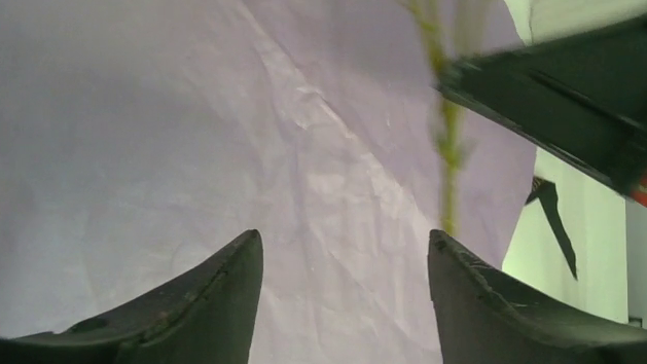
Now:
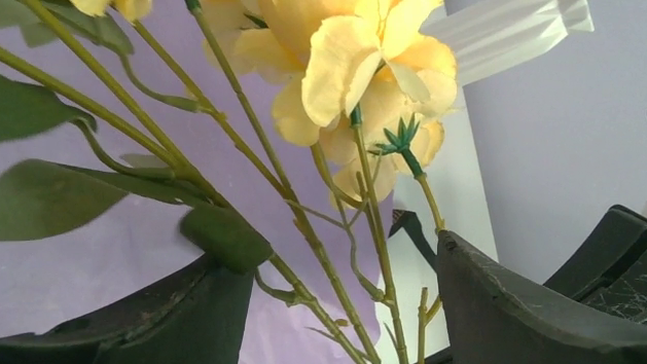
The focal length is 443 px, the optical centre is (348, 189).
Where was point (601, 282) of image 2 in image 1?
moved
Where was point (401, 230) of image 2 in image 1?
[537, 201]
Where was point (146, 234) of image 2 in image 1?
[309, 160]
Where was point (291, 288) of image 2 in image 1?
hidden
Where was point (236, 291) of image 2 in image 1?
on the gripper
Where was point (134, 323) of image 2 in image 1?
on the gripper
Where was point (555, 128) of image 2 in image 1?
out of view
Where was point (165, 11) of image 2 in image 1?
out of view
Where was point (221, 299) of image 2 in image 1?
on the gripper
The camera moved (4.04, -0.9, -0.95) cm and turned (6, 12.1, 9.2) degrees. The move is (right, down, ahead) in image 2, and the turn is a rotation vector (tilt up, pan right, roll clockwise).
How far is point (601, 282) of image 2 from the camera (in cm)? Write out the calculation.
Same point in image 1: it moved, so can't triangulate
Estimated depth ≈ 17.1 cm
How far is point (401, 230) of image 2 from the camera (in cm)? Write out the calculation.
Same point in image 1: (537, 201)
Lens distortion: small
Corrected for the turn = (537, 201) rotated by (-6, -12.1, -9.2) degrees = (438, 224)
Parallax in x = 438 − 401 = 37 px
Pixels from centre = 438 − 348 = 90 px
Depth = (focal length × move right − pixels from centre × move ahead) / parallax = (443 × 4.04 − 90 × (-0.95)) / 37 = (1789.72 − (-85.5)) / 37 = 1875.22 / 37 = 50.7 cm
